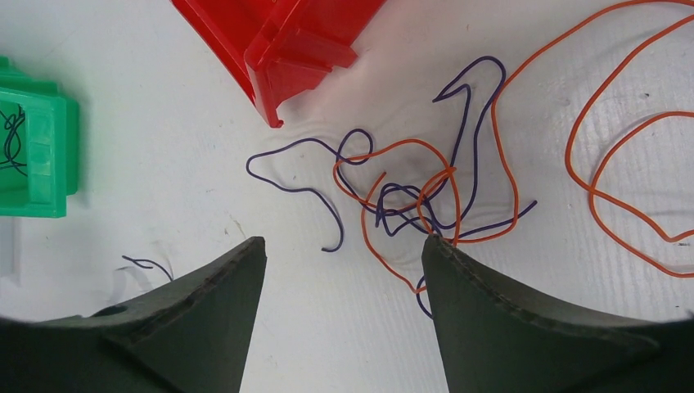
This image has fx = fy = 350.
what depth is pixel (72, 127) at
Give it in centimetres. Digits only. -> 34.1
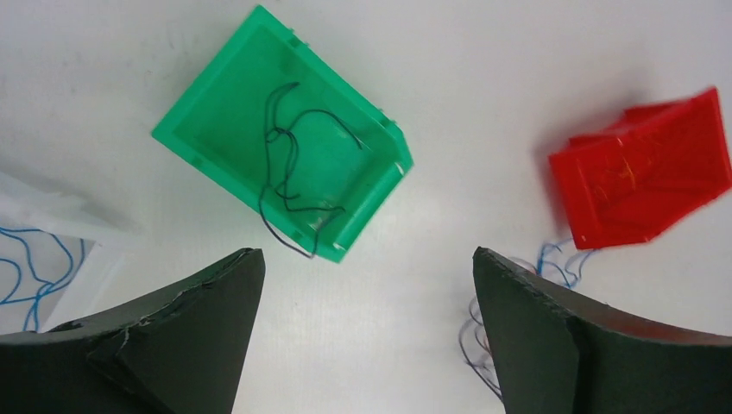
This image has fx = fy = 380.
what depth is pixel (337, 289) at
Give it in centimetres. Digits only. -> 38.8
